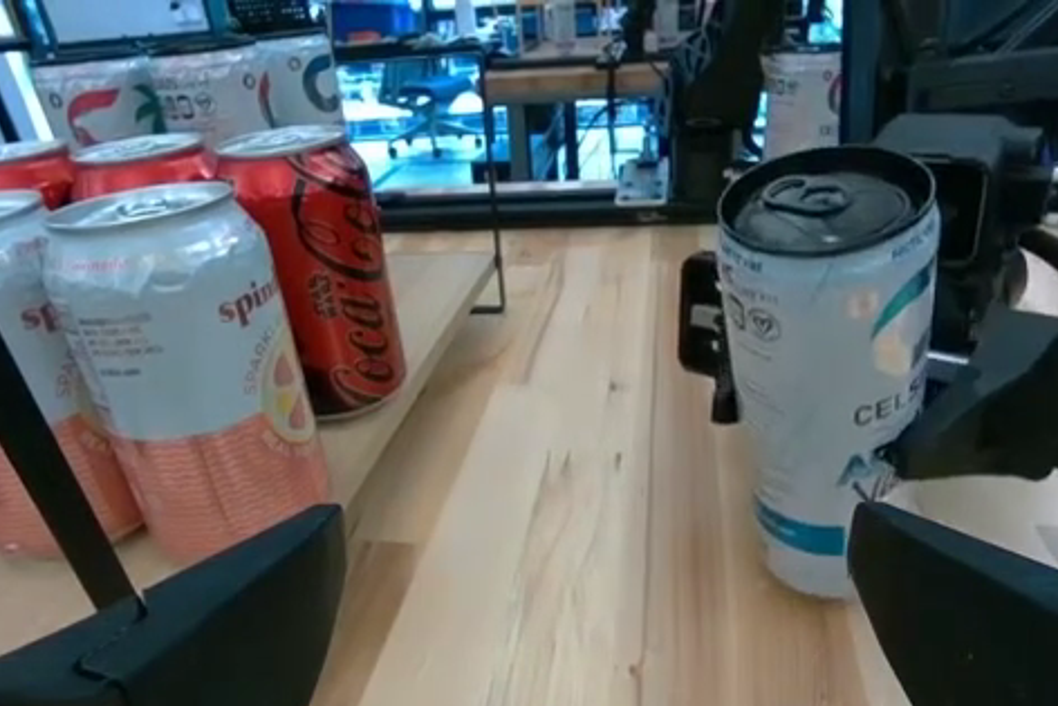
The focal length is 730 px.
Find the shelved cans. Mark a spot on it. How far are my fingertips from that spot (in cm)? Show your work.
Where the fingertips would meet: pixel (598, 540), depth ≈ 11.0 cm
Shelved cans: pixel (175, 357), depth ≈ 22.3 cm
Ahead = object depth − fingertip depth = 22.3 − 11.0 = 11.3 cm
Right of the fingertips ≈ -12.0 cm
Down from the fingertips ≈ -3.6 cm
Total distance = √(ahead² + right² + down²) = √(11.3² + (-12.0)² + (-3.6)²) = 16.9 cm
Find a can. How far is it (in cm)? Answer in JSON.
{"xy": [832, 368], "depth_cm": 21.5}
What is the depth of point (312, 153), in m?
0.298
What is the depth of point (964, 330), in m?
0.258
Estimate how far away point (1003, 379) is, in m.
0.223
